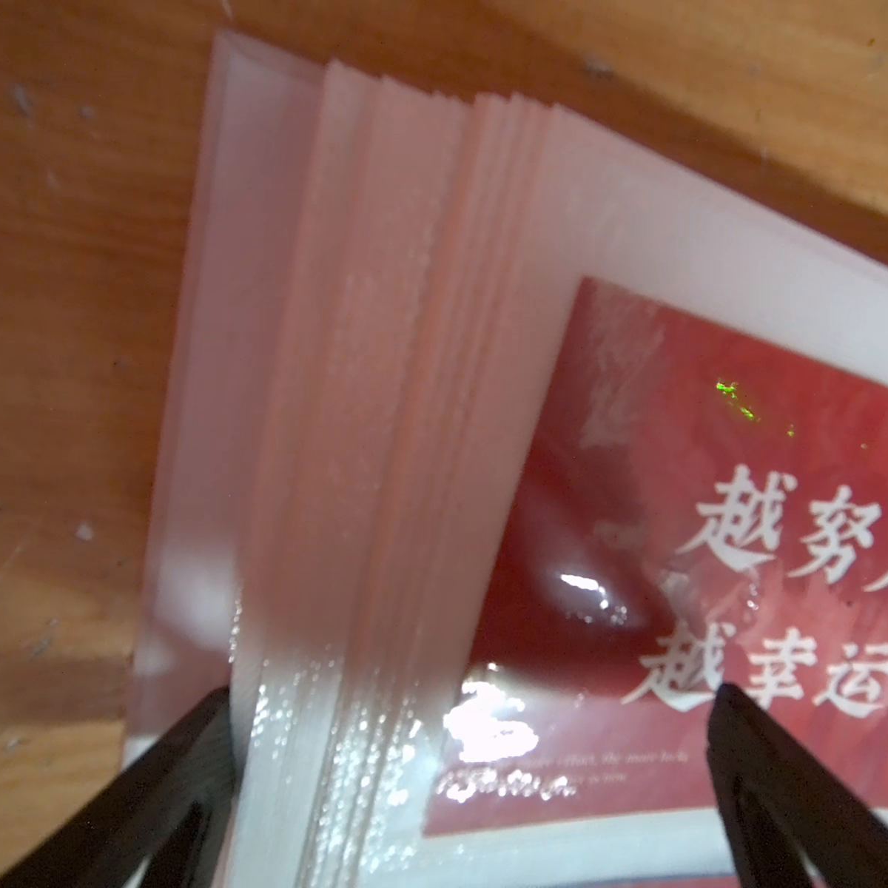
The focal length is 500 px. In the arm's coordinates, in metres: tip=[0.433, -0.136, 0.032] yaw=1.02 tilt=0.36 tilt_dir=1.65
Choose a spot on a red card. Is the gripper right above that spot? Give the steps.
Red card: at (778, 528)
Where the gripper would land: (467, 716)
Gap right in the image: about 0.065 m
Gap up in the image: about 0.029 m
Image right, in the arm's axes = (cos(yaw), sin(yaw)) = (cos(1.02), sin(1.02)) = (0.523, 0.852)
Image up, in the arm's axes = (-sin(yaw), cos(yaw)) = (-0.852, 0.523)
Move = gap right * image right + gap up * image up = 0.065 * (0.523, 0.852) + 0.029 * (-0.852, 0.523) = (0.009, 0.071) m
New position = tip + move = (0.433, -0.136) + (0.009, 0.071) = (0.442, -0.065) m
Distance to move = sqrt(0.009^2 + 0.071^2) = 0.072 m
Lined up (within 0.02 m)? 0.072 >= 0.02, so no
